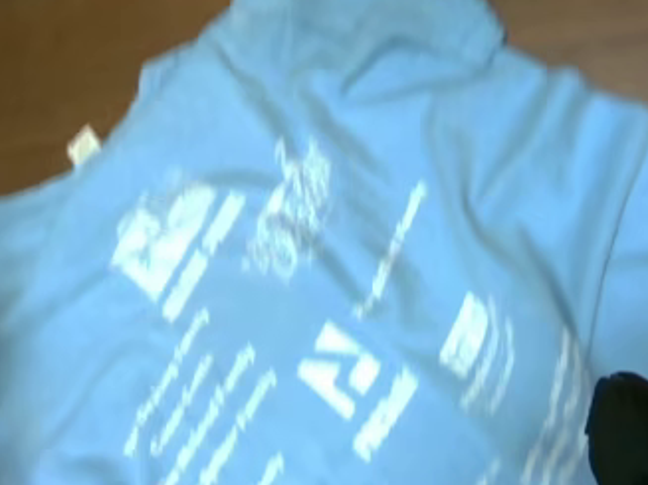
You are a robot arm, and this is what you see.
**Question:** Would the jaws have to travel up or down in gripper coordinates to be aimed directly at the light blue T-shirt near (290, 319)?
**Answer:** down

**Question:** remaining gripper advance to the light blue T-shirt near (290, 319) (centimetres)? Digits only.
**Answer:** 25.6

